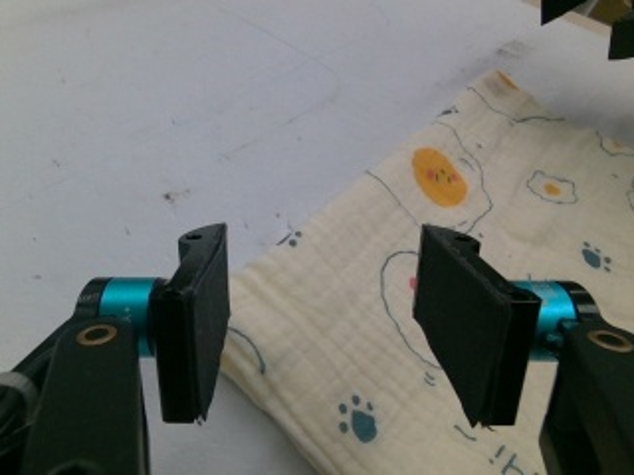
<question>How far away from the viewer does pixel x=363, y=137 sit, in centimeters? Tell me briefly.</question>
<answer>Pixel x=363, y=137 is at a depth of 26.6 cm.</answer>
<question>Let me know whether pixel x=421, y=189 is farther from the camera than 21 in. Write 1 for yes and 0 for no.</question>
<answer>0</answer>
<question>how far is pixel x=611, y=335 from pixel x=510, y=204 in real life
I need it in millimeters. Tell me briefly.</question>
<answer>In the real scene, pixel x=510, y=204 and pixel x=611, y=335 are separated by 198 mm, point to point.</answer>
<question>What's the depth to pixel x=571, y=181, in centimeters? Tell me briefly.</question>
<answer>Pixel x=571, y=181 sits 28.5 cm from the camera.</answer>
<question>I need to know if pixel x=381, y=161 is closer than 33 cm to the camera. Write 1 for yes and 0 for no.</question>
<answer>1</answer>
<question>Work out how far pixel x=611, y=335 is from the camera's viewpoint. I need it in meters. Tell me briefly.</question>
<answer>The camera is separated from pixel x=611, y=335 by 0.071 m.</answer>
